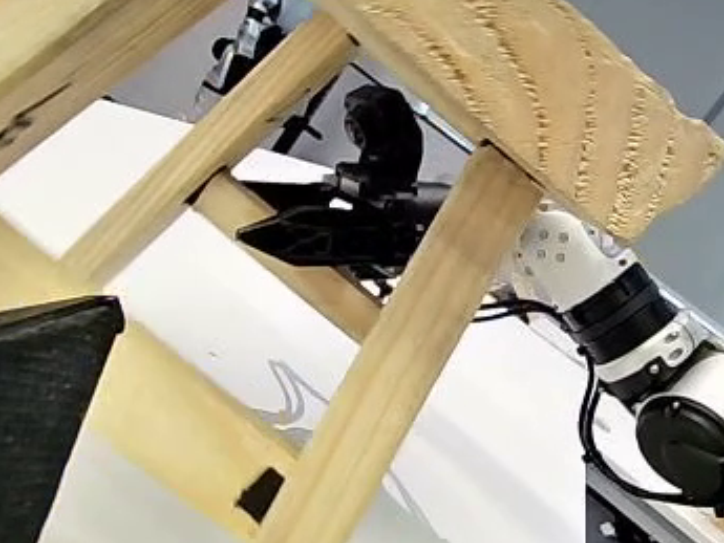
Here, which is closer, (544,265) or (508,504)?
(544,265)

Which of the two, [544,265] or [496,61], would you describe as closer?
[496,61]

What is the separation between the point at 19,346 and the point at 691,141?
15.7 cm

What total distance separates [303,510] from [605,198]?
4.44 inches

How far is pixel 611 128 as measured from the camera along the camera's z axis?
0.521 feet

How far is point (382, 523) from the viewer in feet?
1.29

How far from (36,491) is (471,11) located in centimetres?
13.3

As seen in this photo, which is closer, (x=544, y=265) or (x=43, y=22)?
(x=43, y=22)

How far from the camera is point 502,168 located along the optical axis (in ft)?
0.58

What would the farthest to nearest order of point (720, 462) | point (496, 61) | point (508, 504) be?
point (508, 504)
point (720, 462)
point (496, 61)

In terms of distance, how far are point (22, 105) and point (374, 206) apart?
17.2 cm

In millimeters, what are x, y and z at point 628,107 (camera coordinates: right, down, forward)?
(69, -43, 159)

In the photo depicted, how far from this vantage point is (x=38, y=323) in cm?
8.6

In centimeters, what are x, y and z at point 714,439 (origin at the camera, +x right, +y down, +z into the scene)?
(20.2, 9.7, 34.4)

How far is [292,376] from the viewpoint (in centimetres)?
48.1

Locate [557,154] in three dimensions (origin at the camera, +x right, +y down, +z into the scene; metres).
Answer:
(0.050, -0.030, 0.159)

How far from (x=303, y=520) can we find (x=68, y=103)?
0.15m

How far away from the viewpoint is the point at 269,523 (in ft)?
0.55

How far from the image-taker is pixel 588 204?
0.16 meters

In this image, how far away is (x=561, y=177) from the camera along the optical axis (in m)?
0.16

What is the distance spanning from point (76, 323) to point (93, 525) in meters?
0.22

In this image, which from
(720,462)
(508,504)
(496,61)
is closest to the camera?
(496,61)

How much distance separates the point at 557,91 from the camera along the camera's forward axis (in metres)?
0.16
